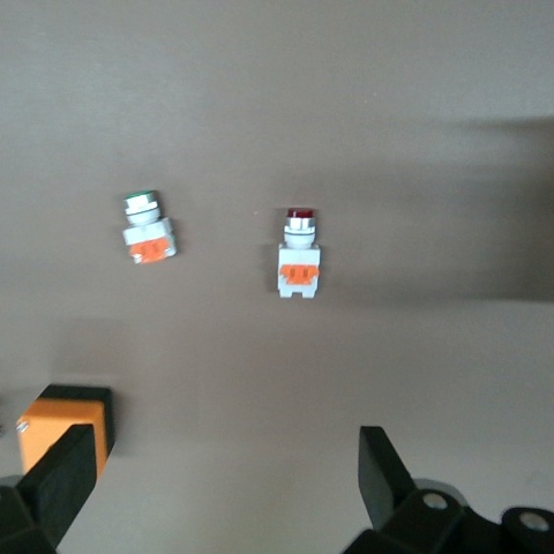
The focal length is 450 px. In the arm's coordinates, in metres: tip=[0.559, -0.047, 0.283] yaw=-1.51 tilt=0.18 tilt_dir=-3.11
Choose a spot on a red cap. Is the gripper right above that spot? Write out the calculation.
Red cap: pixel (296, 212)
Going straight down, the gripper lands at: (245, 267)
Offset right in the image ≈ 0.047 m
Offset up in the image ≈ 0.056 m
Image right, in the arm's axes = (cos(yaw), sin(yaw)) = (cos(-1.51), sin(-1.51)) = (0.061, -0.998)
Image up, in the arm's axes = (-sin(yaw), cos(yaw)) = (0.998, 0.061)
Move = offset right · image right + offset up · image up = 0.047 · (0.061, -0.998) + 0.056 · (0.998, 0.061) = (0.059, -0.043) m
Goal = tip + move = (0.559, -0.047) + (0.059, -0.043) = (0.618, -0.090) m
Length of the move = √(0.059² + (-0.043)²) = 0.073 m
Lined up (within 0.02 m)? 0.073 ≥ 0.02, so no
